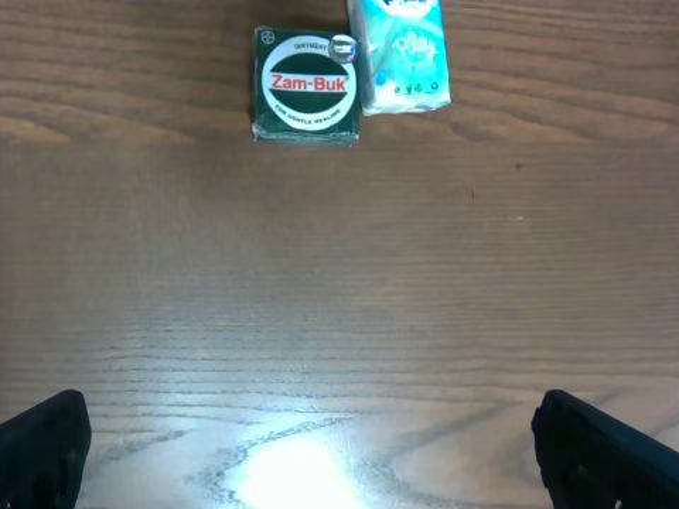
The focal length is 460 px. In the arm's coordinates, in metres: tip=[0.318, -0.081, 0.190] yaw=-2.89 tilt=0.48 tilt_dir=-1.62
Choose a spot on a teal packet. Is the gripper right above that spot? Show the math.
Teal packet: at (398, 26)
Spot straight below the gripper: (259, 307)
Offset right in the picture ≈ 0.077 m
Offset up in the picture ≈ 0.168 m
Picture right, in the arm's axes = (cos(yaw), sin(yaw)) = (cos(-2.89), sin(-2.89)) = (-0.969, -0.249)
Picture up, in the arm's axes = (-sin(yaw), cos(yaw)) = (0.249, -0.969)
Move = offset right × picture right + offset up × picture up = 0.077 × (-0.969, -0.249) + 0.168 × (0.249, -0.969) = (-0.033, -0.182) m
New position = tip + move = (0.318, -0.081) + (-0.033, -0.182) = (0.285, -0.263) m
Length of the move = √((-0.033)² + (-0.182)²) = 0.185 m
Lined up (within 0.02 m)? 0.185 ≥ 0.02, so no
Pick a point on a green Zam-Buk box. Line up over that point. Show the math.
Green Zam-Buk box: at (307, 91)
Spot straight below the gripper: (259, 307)
Offset right in the picture ≈ 0.025 m
Offset up in the picture ≈ 0.131 m
Picture right, in the arm's axes = (cos(yaw), sin(yaw)) = (cos(-2.89), sin(-2.89)) = (-0.969, -0.249)
Picture up, in the arm's axes = (-sin(yaw), cos(yaw)) = (0.249, -0.969)
Move = offset right × picture right + offset up × picture up = 0.025 × (-0.969, -0.249) + 0.131 × (0.249, -0.969) = (0.008, -0.133) m
New position = tip + move = (0.318, -0.081) + (0.008, -0.133) = (0.326, -0.214) m
Length of the move = √(0.008² + (-0.133)²) = 0.133 m
Lined up before the move (within 0.02 m)? 0.133 ≥ 0.02, so no
